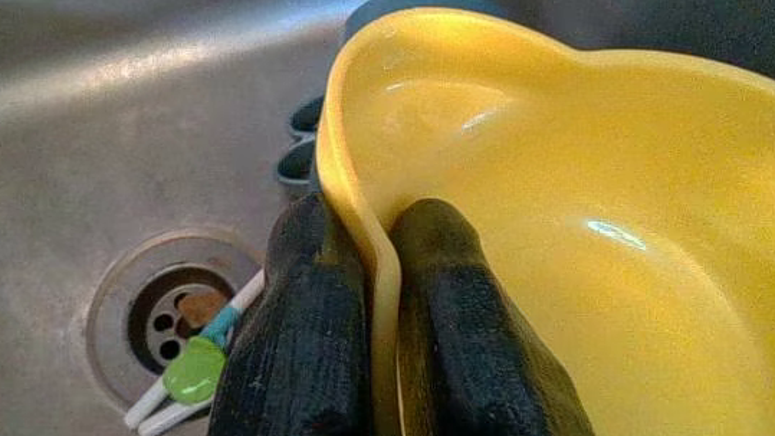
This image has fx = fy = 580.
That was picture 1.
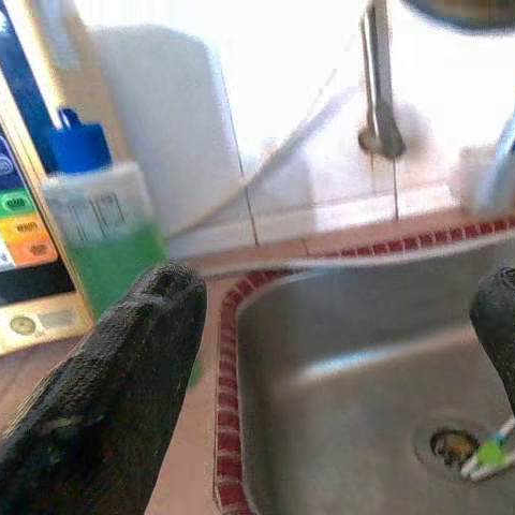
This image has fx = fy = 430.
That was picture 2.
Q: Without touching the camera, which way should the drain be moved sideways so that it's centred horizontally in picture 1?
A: right
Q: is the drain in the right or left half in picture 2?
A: right
